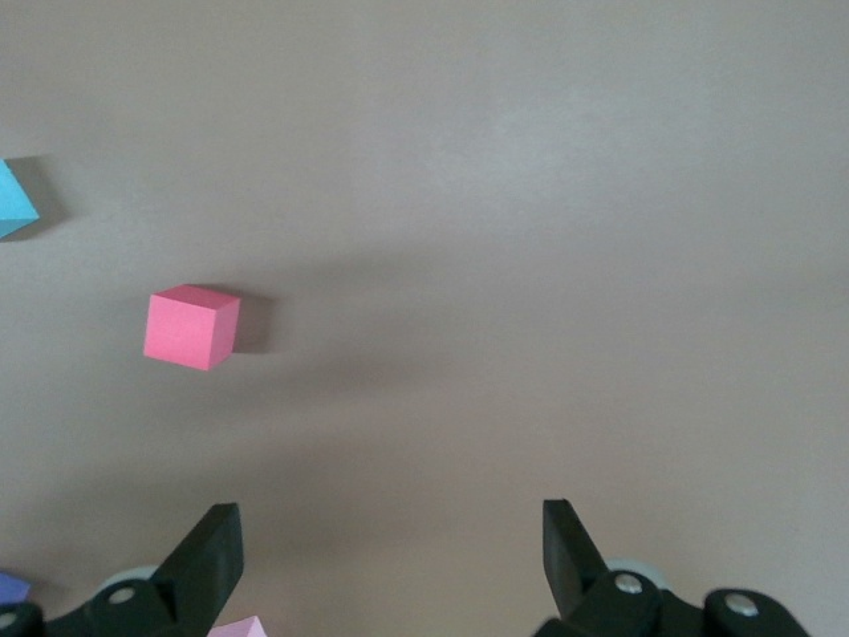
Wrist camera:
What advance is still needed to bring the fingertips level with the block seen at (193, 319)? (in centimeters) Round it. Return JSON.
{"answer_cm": 30}
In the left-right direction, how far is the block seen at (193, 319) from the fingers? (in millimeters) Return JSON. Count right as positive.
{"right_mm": -198}
